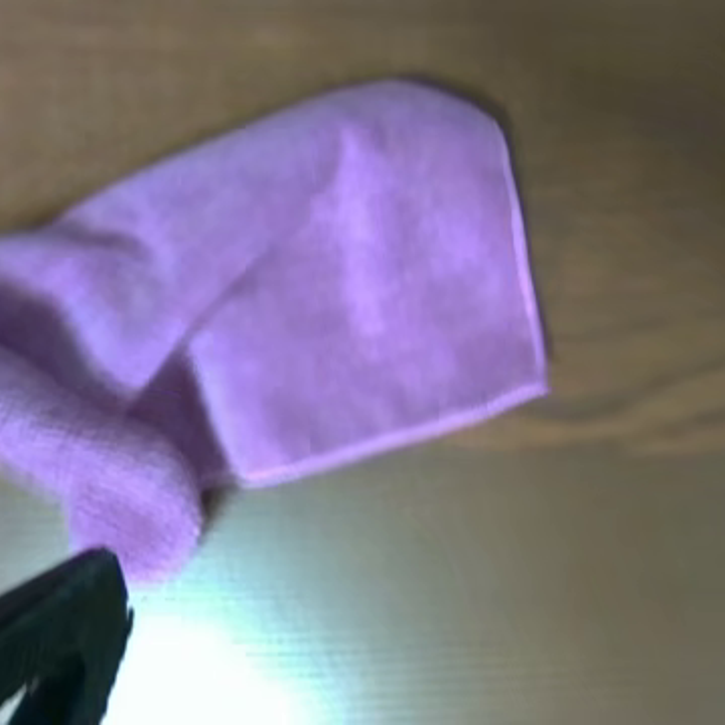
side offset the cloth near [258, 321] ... Left: 0.07 m
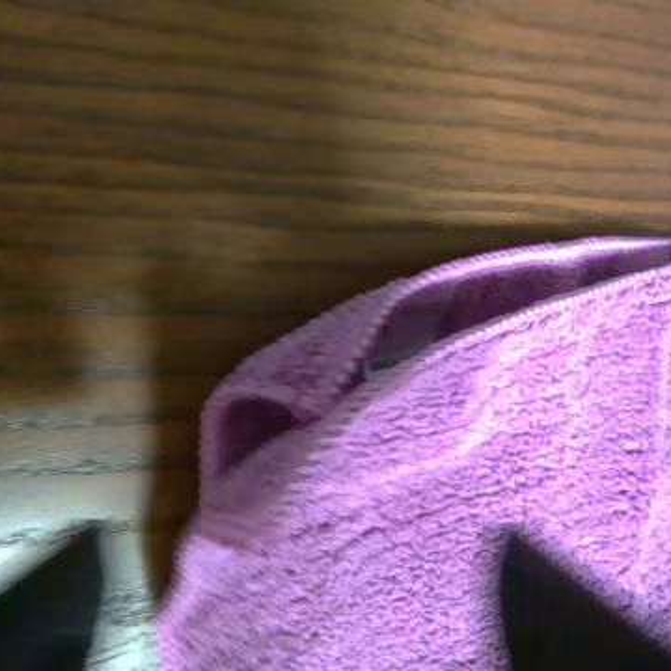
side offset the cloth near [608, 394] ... Right: 0.09 m
